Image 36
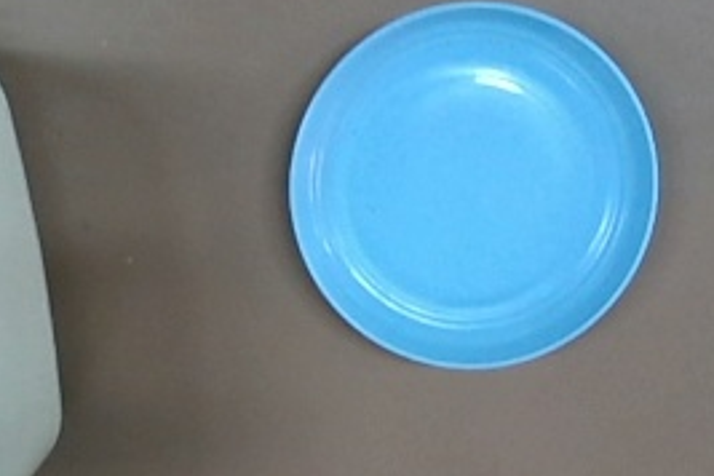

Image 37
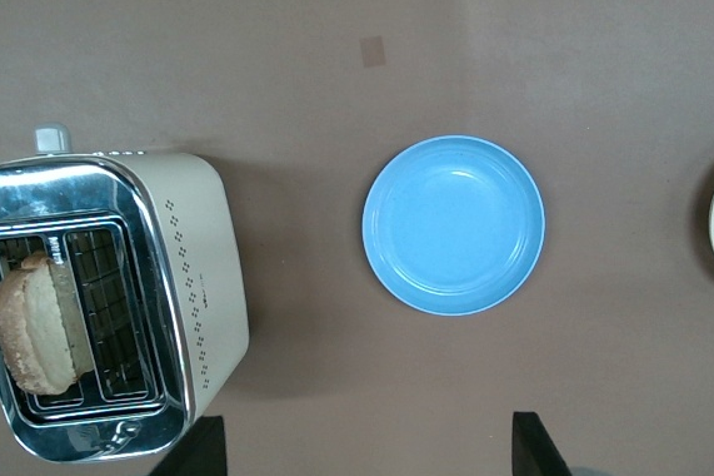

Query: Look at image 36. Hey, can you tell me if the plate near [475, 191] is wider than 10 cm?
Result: yes
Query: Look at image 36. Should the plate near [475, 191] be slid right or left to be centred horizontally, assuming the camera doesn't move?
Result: left
